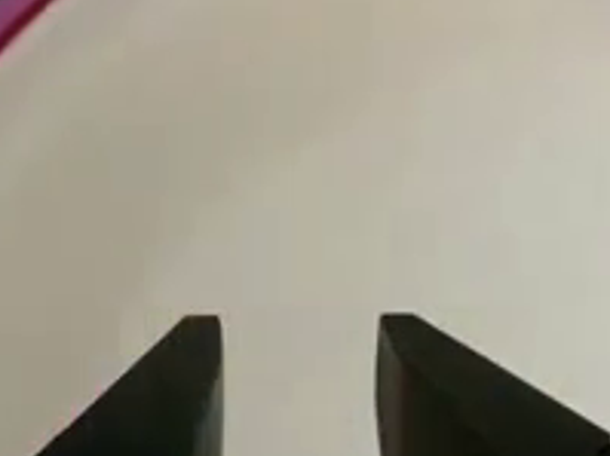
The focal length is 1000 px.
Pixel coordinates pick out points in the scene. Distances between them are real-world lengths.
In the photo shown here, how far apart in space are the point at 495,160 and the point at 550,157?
0.011 meters

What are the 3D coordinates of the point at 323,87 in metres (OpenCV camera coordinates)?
(0.003, -0.023, 0.161)

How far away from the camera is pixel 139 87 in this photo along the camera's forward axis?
0.485 ft

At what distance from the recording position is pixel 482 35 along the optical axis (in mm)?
170

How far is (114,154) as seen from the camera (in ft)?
0.487

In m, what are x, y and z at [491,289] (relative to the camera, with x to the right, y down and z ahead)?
(0.033, 0.011, 0.182)

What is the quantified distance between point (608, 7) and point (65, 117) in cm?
9.6

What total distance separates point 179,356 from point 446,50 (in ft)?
0.309

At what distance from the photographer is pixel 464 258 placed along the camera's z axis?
0.179m

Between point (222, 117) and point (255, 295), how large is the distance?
3.0 cm

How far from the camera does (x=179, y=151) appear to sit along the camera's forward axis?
0.153 meters

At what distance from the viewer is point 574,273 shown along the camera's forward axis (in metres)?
0.188

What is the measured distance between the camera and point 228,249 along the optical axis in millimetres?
160

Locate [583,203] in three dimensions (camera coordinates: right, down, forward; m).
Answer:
(0.050, -0.005, 0.186)

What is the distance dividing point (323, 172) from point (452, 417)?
3.42 inches

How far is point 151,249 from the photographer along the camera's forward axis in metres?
0.154

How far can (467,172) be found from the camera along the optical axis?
176mm
